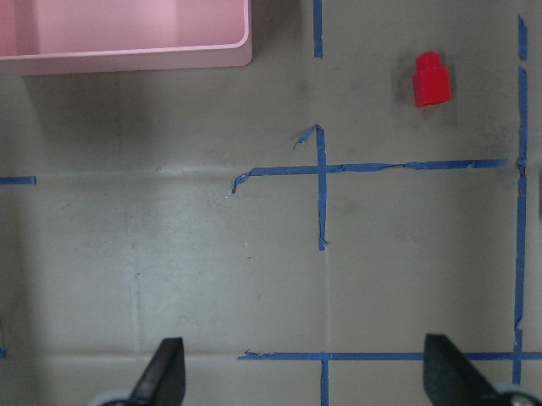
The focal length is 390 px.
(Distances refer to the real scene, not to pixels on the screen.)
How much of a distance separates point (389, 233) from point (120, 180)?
347mm

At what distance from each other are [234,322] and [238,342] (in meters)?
0.028

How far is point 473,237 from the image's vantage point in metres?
0.480

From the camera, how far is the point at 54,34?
1.620 ft

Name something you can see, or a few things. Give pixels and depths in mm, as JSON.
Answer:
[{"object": "red block", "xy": [429, 78], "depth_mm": 439}]

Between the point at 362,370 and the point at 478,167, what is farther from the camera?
the point at 362,370

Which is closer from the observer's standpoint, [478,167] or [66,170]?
[478,167]

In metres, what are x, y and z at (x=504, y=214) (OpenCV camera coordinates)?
(0.280, 0.014, 0.475)

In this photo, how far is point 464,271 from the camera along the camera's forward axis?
48.4cm

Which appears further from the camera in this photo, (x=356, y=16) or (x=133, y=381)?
(x=133, y=381)

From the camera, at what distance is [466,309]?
488 millimetres

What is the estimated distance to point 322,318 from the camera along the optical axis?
50.3 centimetres

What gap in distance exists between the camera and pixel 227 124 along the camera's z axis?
49.0cm

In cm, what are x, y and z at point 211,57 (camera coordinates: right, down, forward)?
(-6.7, -15.8, 42.9)

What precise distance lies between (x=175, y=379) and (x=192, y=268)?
383mm

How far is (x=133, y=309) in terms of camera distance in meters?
0.520

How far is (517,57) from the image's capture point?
45.9 cm

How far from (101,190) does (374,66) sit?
37.6 centimetres
